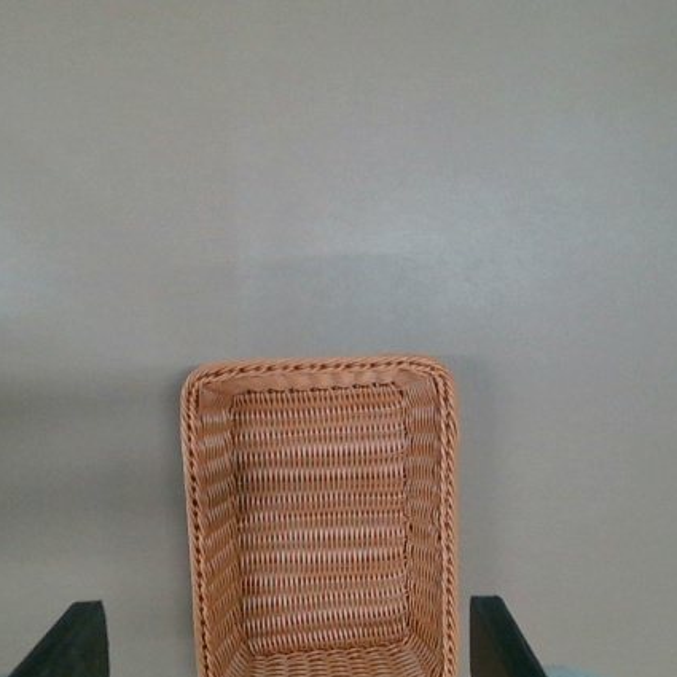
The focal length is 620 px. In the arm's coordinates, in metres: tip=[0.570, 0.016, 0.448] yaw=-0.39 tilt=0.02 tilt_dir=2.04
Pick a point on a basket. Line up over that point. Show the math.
Basket: pixel (214, 526)
Where the gripper would land: (322, 399)
Offset right in the image: about -0.102 m
Offset up in the image: about -0.114 m
Image right, in the arm's axes = (cos(yaw), sin(yaw)) = (cos(-0.39), sin(-0.39)) = (0.925, -0.380)
Image up, in the arm's axes = (-sin(yaw), cos(yaw)) = (0.380, 0.925)
Move = offset right * image right + offset up * image up = -0.102 * (0.925, -0.380) + (-0.114) * (0.380, 0.925) = (-0.138, -0.067) m
Target = tip + move = (0.570, 0.016) + (-0.138, -0.067) = (0.432, -0.051) m
Distance to move = sqrt((-0.138)^2 + (-0.067)^2) = 0.153 m
Lined up before the move (within 0.02 m)? 0.153 >= 0.02, so no
